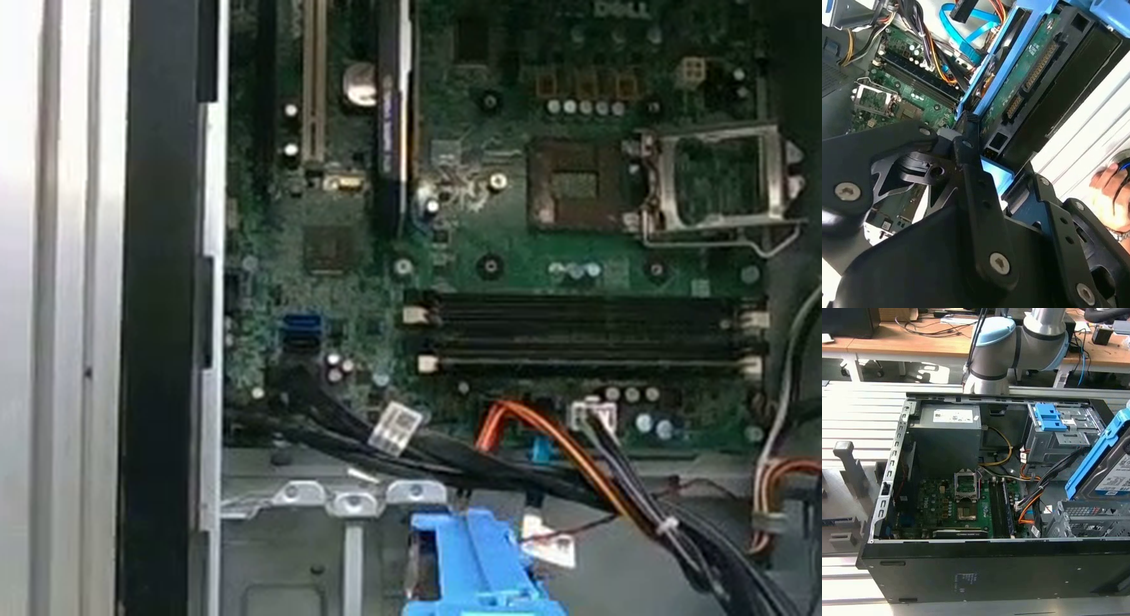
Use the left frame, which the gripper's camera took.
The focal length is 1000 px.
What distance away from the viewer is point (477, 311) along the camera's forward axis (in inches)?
16.87

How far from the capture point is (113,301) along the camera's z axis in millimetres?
445

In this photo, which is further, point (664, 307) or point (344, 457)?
point (664, 307)

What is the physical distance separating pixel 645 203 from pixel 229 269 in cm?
18.4

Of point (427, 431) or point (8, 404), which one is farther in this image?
point (8, 404)

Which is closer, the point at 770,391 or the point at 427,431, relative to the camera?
the point at 427,431

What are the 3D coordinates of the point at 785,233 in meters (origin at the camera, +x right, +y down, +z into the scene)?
(0.165, -0.032, 0.439)

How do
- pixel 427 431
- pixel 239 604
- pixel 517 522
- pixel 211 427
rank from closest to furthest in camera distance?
pixel 211 427 → pixel 427 431 → pixel 517 522 → pixel 239 604

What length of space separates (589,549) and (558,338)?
95 mm

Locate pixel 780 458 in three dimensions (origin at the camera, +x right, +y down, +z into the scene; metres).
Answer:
(0.157, 0.065, 0.417)

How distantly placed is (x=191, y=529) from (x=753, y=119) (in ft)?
1.050

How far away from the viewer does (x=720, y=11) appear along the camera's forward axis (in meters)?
0.464

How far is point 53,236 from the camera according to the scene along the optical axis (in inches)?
17.60

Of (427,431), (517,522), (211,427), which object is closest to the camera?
(211,427)

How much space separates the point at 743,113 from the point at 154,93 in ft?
0.933

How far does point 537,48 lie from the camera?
45.5cm

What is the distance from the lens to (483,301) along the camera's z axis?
43.1 cm

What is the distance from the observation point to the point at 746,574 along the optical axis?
1.174 feet

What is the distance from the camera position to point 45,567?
42.4 cm

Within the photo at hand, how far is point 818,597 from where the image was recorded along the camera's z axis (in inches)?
14.03

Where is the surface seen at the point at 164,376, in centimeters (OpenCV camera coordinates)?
(-6.6, 1.9, 26.8)

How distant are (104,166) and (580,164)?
0.213 metres

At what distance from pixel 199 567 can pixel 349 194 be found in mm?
213
